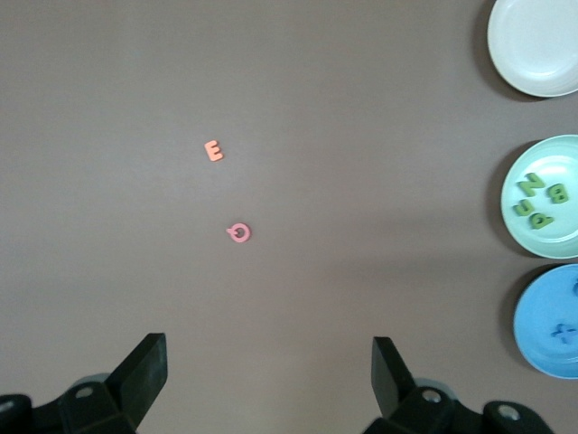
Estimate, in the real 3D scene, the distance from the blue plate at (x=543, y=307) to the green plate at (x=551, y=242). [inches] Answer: approx. 4.4 inches
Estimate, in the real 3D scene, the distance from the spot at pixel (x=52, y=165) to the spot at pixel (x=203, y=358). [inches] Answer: approx. 16.8 inches
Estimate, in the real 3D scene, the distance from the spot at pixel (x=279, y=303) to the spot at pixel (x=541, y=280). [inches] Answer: approx. 17.3 inches
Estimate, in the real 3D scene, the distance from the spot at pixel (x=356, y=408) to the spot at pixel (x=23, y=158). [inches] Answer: approx. 28.8 inches
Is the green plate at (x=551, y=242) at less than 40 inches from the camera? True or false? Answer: true
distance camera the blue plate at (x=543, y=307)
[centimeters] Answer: approx. 58.9 centimeters
